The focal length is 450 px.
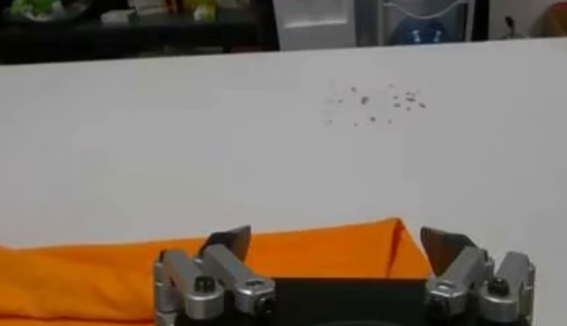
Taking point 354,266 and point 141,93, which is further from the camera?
point 141,93

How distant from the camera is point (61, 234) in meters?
0.426

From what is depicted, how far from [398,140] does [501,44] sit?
0.275 m

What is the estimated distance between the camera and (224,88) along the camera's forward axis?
1.983 feet

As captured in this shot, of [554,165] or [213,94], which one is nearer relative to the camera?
[554,165]

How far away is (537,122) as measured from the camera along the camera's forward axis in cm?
45.1

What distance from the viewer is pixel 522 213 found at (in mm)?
360

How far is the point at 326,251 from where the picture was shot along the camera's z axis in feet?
1.180

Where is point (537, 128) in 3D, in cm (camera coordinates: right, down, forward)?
(26.6, -3.6, 44.2)

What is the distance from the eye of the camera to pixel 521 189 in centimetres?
38.0

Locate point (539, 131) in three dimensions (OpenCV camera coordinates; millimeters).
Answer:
(264, -33, 438)

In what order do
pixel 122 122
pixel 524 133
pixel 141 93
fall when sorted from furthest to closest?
pixel 141 93, pixel 122 122, pixel 524 133

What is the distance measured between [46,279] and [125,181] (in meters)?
0.122

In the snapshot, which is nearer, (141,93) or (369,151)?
(369,151)

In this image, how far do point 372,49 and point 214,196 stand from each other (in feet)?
1.137

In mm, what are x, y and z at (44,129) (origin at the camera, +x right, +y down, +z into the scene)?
(-303, -44, 583)

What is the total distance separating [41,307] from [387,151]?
327 mm

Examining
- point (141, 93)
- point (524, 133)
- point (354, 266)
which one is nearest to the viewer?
point (354, 266)

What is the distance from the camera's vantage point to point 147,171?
18.92 inches

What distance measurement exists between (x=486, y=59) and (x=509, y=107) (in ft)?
0.406

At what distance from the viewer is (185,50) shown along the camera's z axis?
6.937 feet

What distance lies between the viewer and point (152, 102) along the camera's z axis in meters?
0.600

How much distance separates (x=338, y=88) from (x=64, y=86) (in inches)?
16.32
